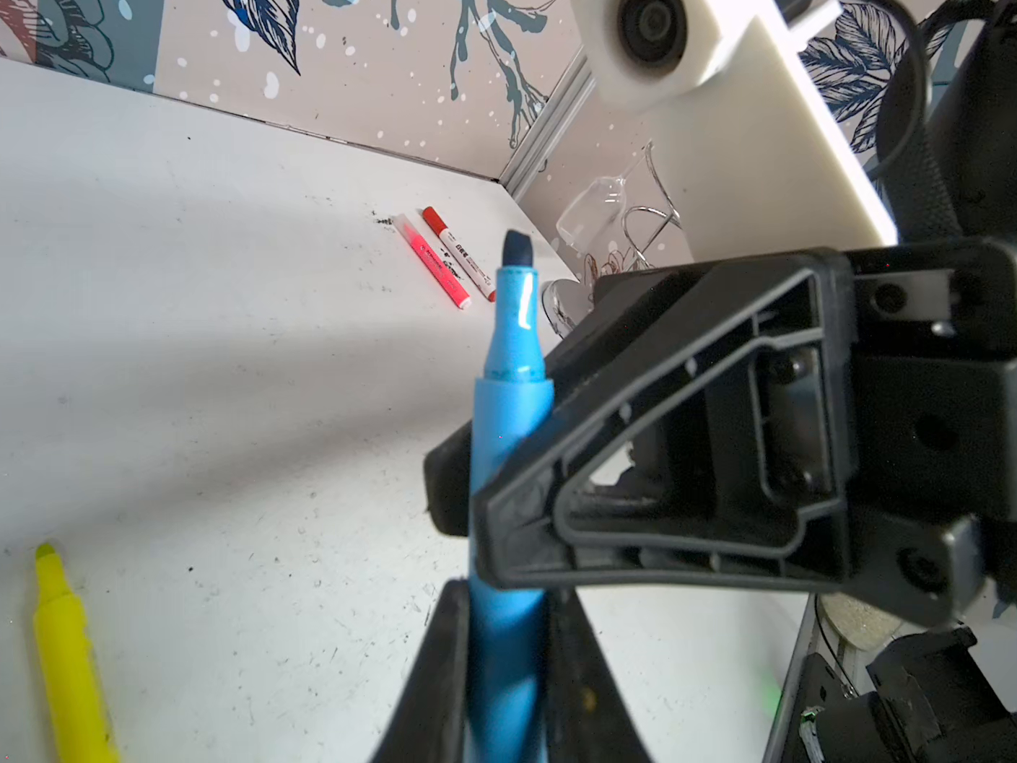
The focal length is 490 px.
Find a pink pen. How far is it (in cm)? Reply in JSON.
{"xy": [404, 226], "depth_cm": 55.9}
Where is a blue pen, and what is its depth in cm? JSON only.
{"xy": [515, 391], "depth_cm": 8.7}
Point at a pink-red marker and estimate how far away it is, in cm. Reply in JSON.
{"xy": [476, 273], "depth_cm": 57.6}
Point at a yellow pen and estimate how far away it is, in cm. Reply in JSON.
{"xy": [82, 731], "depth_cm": 17.6}
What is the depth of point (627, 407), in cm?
8.7
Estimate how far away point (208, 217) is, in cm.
40.0
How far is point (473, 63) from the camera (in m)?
0.711
